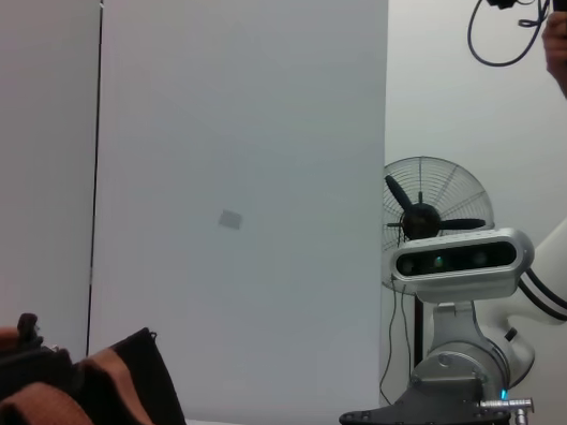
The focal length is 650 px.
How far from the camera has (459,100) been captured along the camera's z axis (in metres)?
2.339

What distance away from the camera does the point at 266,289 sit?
0.852m

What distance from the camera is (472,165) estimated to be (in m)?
2.339

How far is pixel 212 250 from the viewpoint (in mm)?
868

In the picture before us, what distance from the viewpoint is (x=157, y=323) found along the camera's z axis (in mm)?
887

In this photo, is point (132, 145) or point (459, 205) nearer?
point (132, 145)

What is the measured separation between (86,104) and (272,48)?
0.854ft

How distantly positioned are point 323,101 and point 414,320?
1.845 m

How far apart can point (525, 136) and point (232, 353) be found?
1.757m

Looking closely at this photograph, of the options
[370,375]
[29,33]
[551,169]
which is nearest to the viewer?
[29,33]

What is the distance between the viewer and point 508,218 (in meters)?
2.322

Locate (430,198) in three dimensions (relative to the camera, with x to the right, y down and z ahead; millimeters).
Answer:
(532, -53, 2368)

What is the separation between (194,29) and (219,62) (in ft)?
0.188

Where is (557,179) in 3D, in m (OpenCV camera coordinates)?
(0.950, -0.114, 2.278)

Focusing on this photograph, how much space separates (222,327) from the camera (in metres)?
0.867

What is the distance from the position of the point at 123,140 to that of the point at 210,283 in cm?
23.0

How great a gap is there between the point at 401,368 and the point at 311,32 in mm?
1940

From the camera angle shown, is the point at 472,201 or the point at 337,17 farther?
the point at 472,201

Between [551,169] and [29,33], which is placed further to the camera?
[551,169]

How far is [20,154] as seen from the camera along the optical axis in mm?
750

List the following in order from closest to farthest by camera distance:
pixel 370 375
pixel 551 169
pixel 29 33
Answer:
1. pixel 29 33
2. pixel 370 375
3. pixel 551 169

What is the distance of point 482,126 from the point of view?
7.629 ft

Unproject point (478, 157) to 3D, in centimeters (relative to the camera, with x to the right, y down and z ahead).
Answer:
(69.5, -19.7, 233.3)
